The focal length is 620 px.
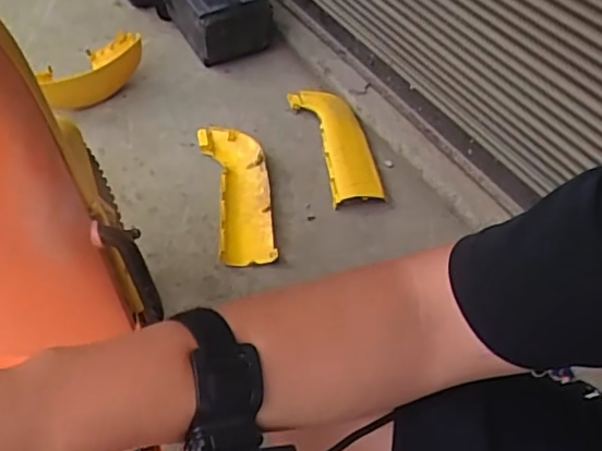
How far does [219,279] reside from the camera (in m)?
1.167

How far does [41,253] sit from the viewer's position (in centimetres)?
55.7

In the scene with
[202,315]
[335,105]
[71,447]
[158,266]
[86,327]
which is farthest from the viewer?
[335,105]

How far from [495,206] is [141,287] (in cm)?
82.4

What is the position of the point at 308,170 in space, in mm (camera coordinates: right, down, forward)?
(16, -121, 1356)

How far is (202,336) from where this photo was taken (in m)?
0.325

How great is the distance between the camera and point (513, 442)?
0.448 metres

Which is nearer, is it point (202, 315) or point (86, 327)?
point (202, 315)

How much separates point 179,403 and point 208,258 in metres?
0.884

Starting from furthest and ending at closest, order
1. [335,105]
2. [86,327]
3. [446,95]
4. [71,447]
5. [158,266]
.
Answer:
[335,105]
[446,95]
[158,266]
[86,327]
[71,447]

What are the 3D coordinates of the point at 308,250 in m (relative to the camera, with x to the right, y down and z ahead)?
(0.014, 0.048, 1.203)

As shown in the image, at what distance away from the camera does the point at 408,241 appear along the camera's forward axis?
121.5cm

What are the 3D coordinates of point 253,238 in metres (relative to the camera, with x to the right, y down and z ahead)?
(-0.093, 0.025, 1.208)

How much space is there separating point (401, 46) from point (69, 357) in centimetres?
134.1

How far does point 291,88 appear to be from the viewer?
5.341 ft

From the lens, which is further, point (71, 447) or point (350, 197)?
point (350, 197)

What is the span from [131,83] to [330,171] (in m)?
0.658

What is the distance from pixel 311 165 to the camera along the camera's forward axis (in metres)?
1.370

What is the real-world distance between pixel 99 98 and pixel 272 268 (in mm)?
761

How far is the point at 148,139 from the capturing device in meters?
1.474

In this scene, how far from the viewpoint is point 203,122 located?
1.578 m

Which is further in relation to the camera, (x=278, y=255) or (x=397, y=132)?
(x=397, y=132)

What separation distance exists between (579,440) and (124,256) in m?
0.426
